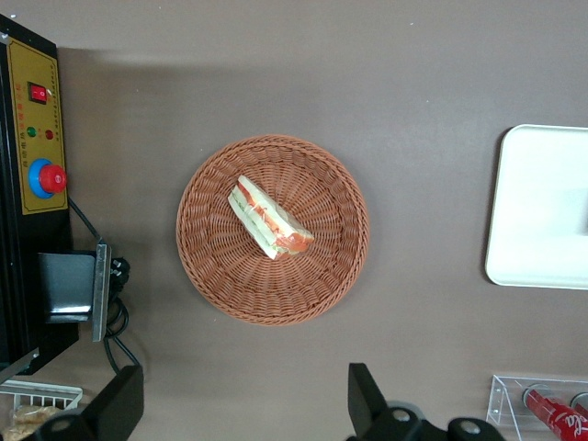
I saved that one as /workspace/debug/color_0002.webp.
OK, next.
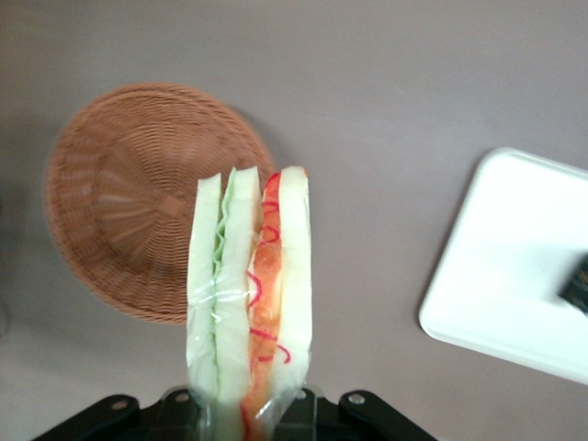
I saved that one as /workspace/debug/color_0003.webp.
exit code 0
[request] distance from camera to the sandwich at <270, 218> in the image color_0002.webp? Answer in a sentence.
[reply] The camera is 0.486 meters from the sandwich at <270, 218> in the image color_0002.webp.
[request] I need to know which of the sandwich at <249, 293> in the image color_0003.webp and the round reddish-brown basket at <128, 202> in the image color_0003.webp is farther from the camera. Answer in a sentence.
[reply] The round reddish-brown basket sits farther back.
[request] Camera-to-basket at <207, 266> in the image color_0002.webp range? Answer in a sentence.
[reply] I'd estimate 0.574 meters.
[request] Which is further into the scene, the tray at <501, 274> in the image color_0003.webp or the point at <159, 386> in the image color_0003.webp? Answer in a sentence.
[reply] The more distant is the point at <159, 386> in the image color_0003.webp.
